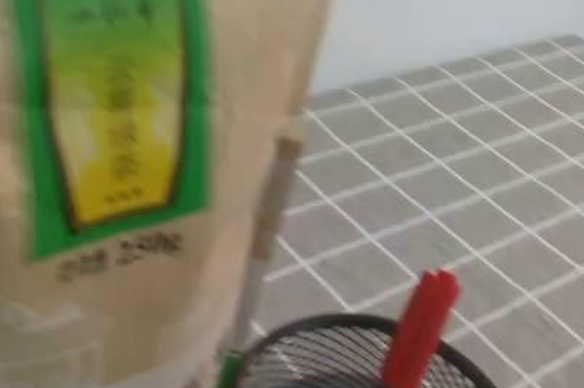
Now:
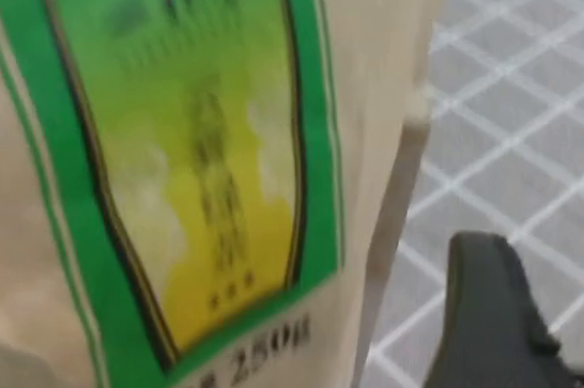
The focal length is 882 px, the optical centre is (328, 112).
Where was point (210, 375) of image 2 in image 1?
[102, 250]
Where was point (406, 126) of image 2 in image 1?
[283, 138]
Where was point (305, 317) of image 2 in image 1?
[178, 234]
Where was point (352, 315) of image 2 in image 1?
[218, 257]
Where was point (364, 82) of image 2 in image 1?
[234, 90]
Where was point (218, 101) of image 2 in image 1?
[129, 75]
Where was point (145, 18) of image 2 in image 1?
[91, 17]
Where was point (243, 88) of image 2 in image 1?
[146, 71]
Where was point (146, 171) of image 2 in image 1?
[78, 104]
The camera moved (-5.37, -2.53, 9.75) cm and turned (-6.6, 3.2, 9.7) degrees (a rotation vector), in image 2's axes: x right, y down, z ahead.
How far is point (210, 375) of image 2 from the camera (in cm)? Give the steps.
Match in image 1: (102, 250)
Lens distortion: small
With the camera's turn undone = (102, 250) rotated by (6.6, -3.2, -9.7) degrees = (71, 189)
Disparity in y = 189 - 375 = -186 px
Pixels from centre = 189 - 112 = 77 px
Depth = (focal length * move down - pixels from centre * move ahead) / disparity = (882 * (-2.53) - 77 * 9.75) / (-186) = (-2231.46 - 750.75) / (-186) = -2982.21 / (-186) = 16.0 cm
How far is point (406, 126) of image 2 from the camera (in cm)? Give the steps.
Match in image 1: (283, 138)
Lens distortion: small
With the camera's turn undone = (283, 138) rotated by (6.6, -3.2, -9.7) degrees = (230, 48)
Disparity in x = 230 - 406 = -176 px
Pixels from centre = 230 - 328 = -98 px
Depth = (focal length * move right - pixels from centre * move ahead) / disparity = (882 * (-5.37) - (-98) * 9.75) / (-176) = (-4736.34 - (-955.5)) / (-176) = -3780.84 / (-176) = 21.5 cm
